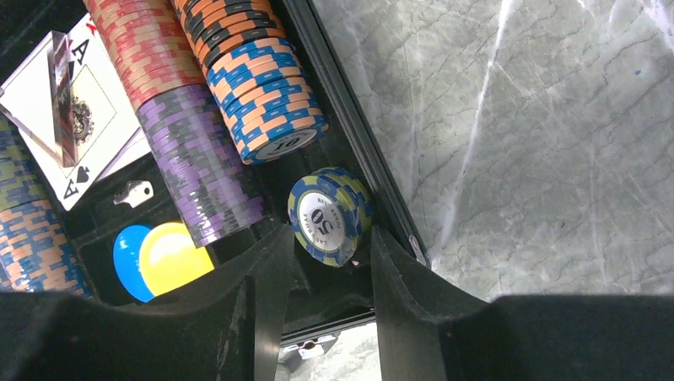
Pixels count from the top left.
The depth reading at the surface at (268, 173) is 17 cm.
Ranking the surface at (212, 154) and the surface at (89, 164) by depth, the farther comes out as the surface at (89, 164).
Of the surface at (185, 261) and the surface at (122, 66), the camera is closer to the surface at (122, 66).
